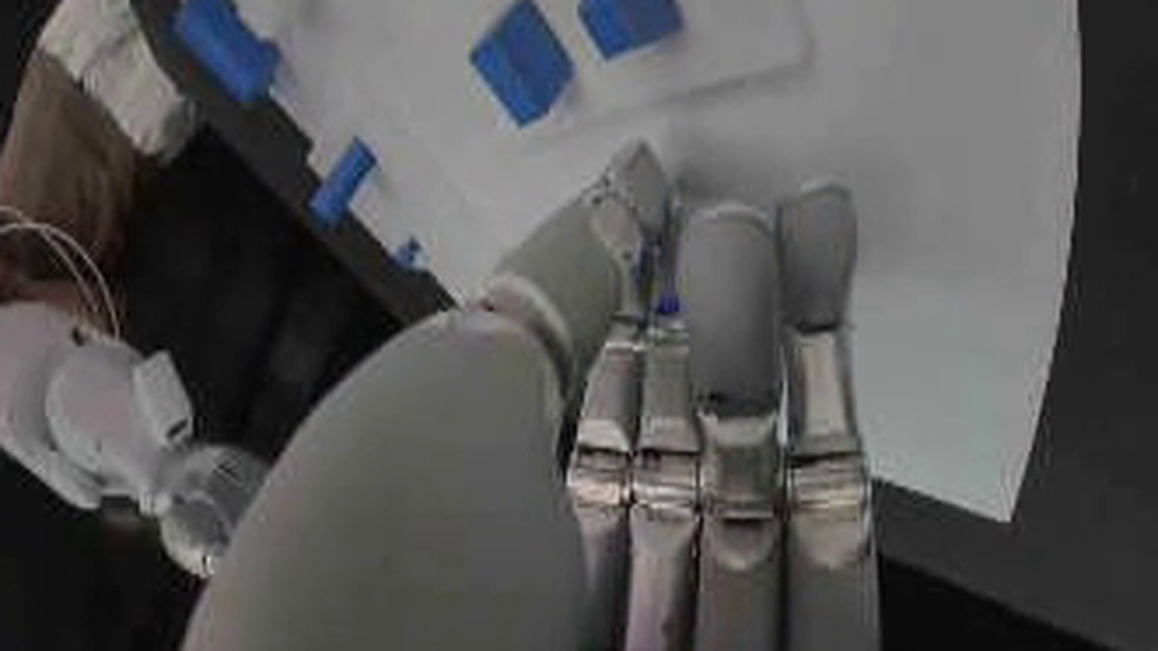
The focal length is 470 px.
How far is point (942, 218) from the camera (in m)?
0.082
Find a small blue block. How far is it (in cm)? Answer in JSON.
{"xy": [523, 64], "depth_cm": 10.5}
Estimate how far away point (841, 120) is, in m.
0.085
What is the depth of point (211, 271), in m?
0.842
